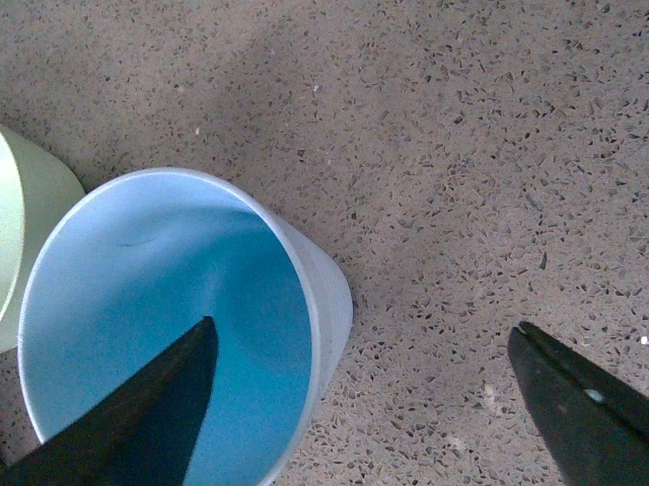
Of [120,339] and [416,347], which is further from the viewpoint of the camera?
[416,347]

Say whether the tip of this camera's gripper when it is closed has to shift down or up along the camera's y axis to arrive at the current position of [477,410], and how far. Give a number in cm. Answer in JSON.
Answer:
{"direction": "down", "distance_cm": 3.6}

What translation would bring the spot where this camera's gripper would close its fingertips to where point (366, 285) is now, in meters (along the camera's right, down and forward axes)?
(0.008, -0.007, 0.058)

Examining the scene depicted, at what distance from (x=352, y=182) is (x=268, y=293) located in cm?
5.7

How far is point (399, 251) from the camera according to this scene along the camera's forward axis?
0.157m

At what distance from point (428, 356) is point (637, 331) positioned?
0.224 ft

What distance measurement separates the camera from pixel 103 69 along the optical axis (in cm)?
21.1

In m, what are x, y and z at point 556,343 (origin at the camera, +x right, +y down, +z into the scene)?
(0.051, 0.021, 0.088)

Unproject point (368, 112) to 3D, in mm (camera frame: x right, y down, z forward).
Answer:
(18, -56, 167)

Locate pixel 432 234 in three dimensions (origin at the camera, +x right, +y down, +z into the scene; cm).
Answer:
(4.1, -0.6, 15.5)

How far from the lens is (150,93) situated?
0.201m

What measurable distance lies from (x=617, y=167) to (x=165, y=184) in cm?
14.6

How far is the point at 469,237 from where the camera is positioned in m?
0.151

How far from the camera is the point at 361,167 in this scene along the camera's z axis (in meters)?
0.166

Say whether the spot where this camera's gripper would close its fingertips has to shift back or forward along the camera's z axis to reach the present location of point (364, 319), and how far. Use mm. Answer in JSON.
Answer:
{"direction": "forward", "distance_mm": 56}

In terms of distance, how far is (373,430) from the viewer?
0.153m

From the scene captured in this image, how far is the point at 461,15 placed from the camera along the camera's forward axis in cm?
16.1

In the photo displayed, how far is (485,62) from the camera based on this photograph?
0.513ft

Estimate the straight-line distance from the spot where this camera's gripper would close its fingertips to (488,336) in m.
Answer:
0.067

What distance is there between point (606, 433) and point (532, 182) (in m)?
0.098

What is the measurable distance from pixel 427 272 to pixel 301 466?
0.091 m

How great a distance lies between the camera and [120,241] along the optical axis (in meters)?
0.112

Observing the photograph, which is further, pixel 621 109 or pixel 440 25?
pixel 440 25

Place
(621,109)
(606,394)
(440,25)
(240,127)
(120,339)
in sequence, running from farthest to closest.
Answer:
(240,127) > (440,25) > (621,109) > (120,339) > (606,394)

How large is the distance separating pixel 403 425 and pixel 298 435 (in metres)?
0.088

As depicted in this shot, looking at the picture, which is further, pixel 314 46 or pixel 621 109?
pixel 314 46

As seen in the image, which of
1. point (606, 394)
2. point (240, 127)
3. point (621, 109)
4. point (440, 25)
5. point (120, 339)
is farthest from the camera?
point (240, 127)
